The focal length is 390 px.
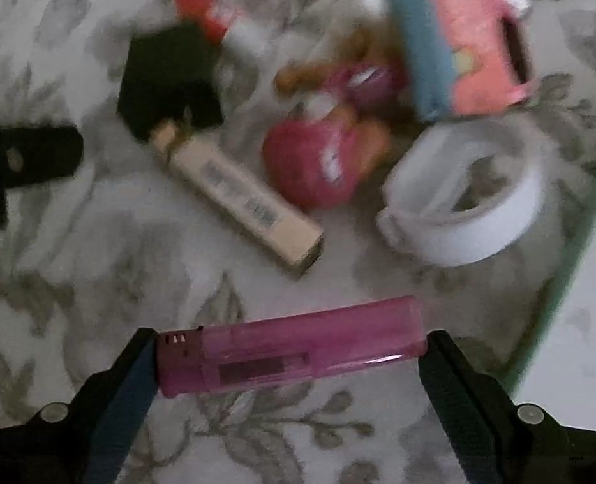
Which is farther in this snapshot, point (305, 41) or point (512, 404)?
point (305, 41)

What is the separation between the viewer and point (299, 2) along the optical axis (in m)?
0.191

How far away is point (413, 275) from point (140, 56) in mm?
147

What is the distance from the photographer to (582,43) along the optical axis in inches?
6.98

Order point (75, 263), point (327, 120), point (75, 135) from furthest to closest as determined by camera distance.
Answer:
point (75, 263)
point (327, 120)
point (75, 135)

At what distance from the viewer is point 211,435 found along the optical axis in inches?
5.03

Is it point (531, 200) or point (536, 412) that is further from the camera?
point (531, 200)

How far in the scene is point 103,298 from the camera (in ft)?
0.476

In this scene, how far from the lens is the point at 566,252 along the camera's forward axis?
140 millimetres

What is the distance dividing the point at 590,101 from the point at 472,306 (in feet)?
0.469

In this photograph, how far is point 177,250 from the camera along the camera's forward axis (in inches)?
5.91

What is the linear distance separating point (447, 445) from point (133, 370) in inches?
4.29

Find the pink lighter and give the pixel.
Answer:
(291, 345)

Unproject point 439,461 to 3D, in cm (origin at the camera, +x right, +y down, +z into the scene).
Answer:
(5.1, 8.0, 12.0)

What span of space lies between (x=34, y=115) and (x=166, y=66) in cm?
10.2

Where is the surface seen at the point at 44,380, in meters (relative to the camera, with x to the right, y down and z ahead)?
(-0.107, 0.060, 0.134)

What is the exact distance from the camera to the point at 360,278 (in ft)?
0.471

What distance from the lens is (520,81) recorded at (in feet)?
0.516
